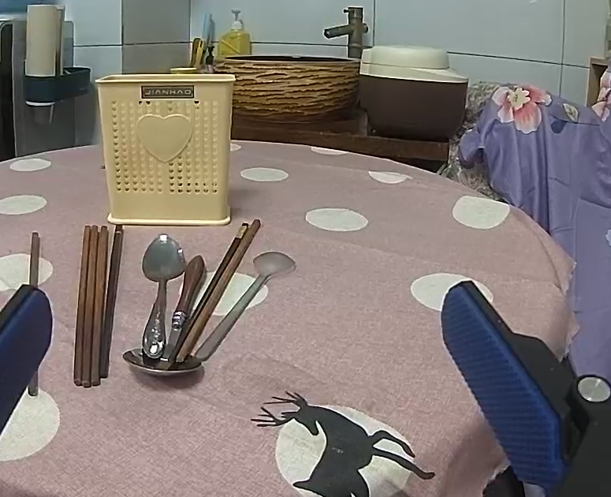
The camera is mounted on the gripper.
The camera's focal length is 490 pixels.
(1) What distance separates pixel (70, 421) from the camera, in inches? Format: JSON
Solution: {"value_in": 9.3}
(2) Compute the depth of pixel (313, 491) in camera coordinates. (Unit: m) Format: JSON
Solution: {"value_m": 0.214}
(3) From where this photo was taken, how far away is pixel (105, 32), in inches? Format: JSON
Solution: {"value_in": 42.4}
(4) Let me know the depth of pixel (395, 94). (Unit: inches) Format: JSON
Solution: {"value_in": 36.5}
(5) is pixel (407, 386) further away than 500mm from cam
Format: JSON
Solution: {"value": false}
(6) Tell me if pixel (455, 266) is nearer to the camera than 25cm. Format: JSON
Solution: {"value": false}
